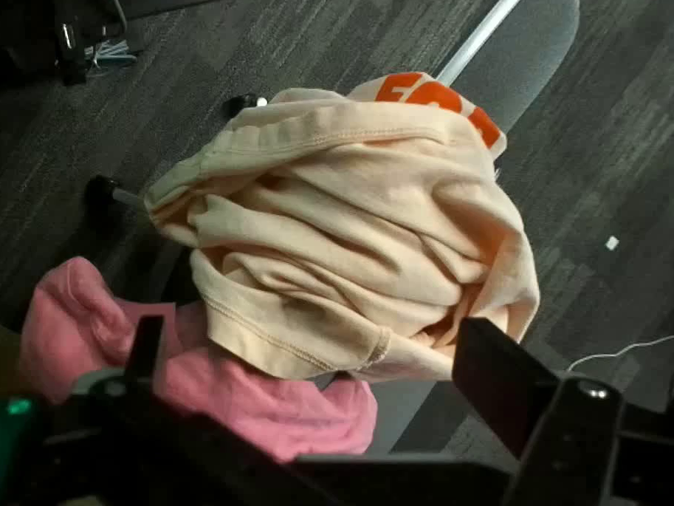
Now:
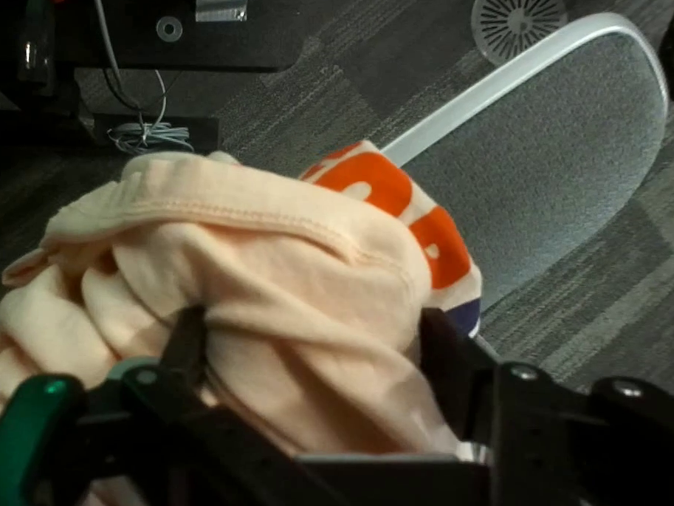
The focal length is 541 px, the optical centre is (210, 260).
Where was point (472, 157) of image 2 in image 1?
[484, 71]
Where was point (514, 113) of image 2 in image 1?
[503, 37]
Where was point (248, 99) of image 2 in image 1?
out of view
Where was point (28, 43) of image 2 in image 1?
[63, 26]
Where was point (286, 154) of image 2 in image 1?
[204, 37]
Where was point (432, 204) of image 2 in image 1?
[473, 106]
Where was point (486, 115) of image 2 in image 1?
[488, 43]
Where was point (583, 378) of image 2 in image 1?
hidden
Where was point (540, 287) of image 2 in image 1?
hidden
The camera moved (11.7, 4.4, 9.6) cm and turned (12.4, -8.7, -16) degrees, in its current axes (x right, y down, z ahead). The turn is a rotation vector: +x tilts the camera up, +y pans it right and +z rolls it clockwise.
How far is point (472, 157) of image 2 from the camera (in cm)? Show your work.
In image 1: (484, 71)
Lens distortion: small
With the camera's turn undone = (484, 71) rotated by (-12.4, 8.7, 16) degrees = (612, 280)
Shift in x = 612 - 472 = 140 px
Pixels from centre = 612 - 210 = 402 px
Depth = (focal length * move right - pixels from centre * move ahead) / shift = (541 * 11.7 - 402 * 9.6) / 140 = (6329.7 - 3859.2) / 140 = 2470.5 / 140 = 17.6 cm
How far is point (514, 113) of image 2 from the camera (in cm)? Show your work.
In image 1: (503, 37)
Lens distortion: small
With the camera's turn undone = (503, 37) rotated by (-12.4, 8.7, 16) degrees = (639, 251)
Shift in y = 251 - 113 = 138 px
Pixels from centre = 251 - 260 = -9 px
Depth = (focal length * move down - pixels from centre * move ahead) / shift = (541 * 4.4 - (-9) * 9.6) / 138 = (2380.4 - (-86.4)) / 138 = 2466.8 / 138 = 17.9 cm
